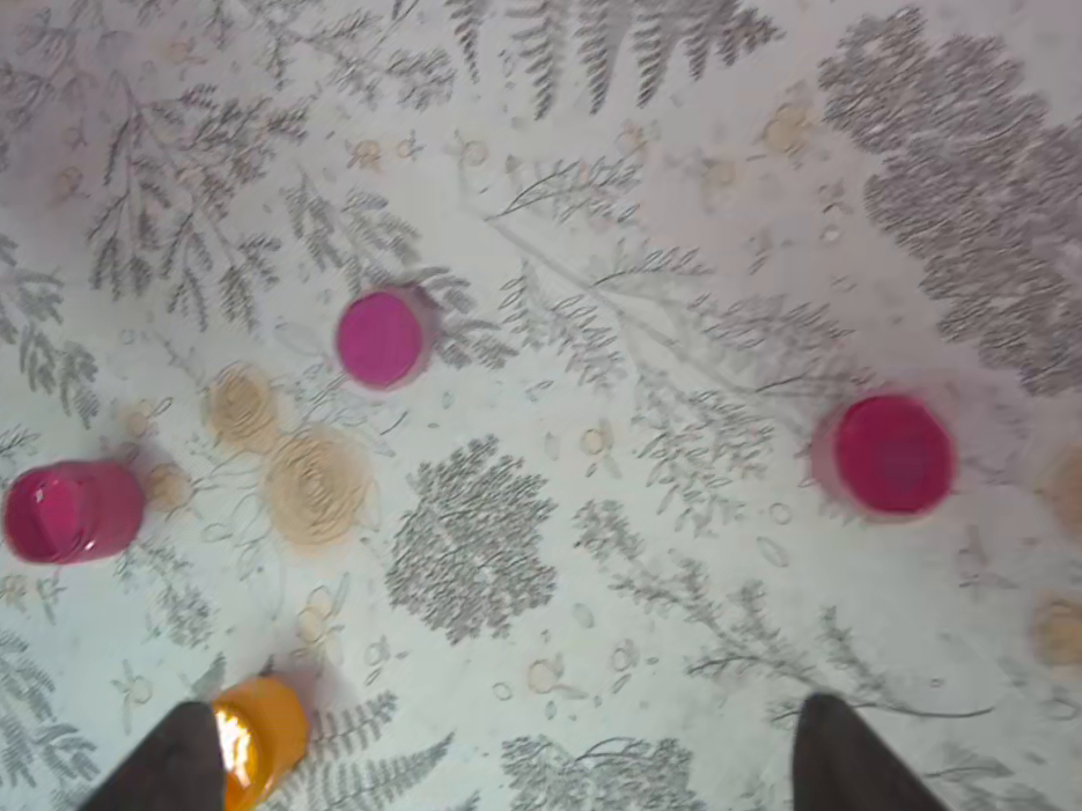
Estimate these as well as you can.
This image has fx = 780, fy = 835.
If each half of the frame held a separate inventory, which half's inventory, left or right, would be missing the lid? Left
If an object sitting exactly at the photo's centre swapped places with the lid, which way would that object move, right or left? Right
